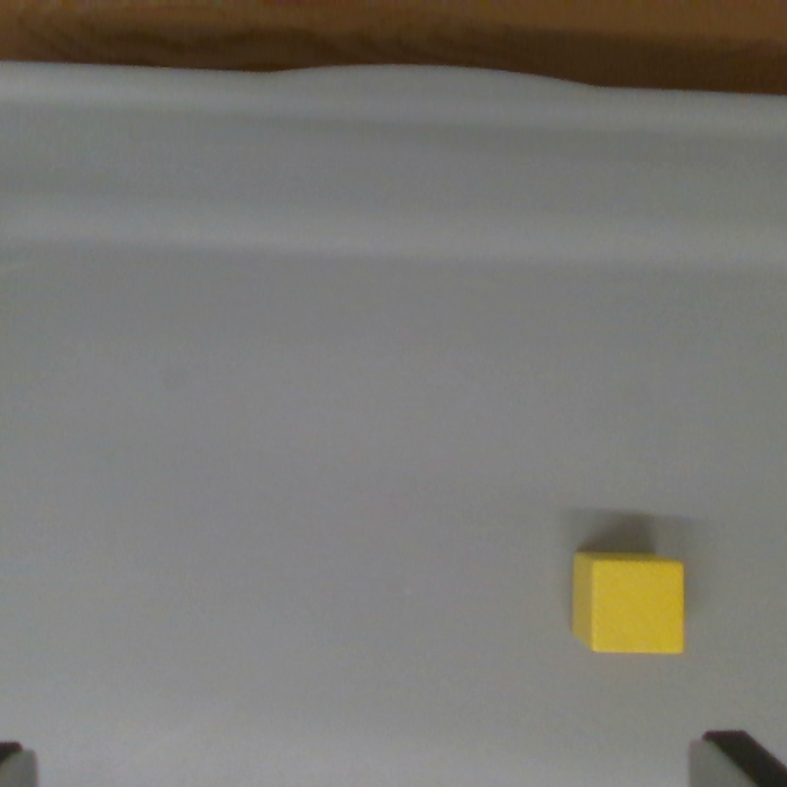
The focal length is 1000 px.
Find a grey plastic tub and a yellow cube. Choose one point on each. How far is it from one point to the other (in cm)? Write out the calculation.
Grey plastic tub: at (328, 181), depth: about 52.6 cm
Yellow cube: at (628, 604), depth: about 48.3 cm
Gap across the image: about 25.8 cm
Depth gap = 52.6 - 48.3 = 4.3 cm
Distance = sqrt(gap across the image^2 + depth gap^2) = sqrt(25.8^2 + 4.3^2) = 26.2 cm
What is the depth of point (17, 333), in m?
0.524
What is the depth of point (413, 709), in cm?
51.9
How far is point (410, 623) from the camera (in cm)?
52.2
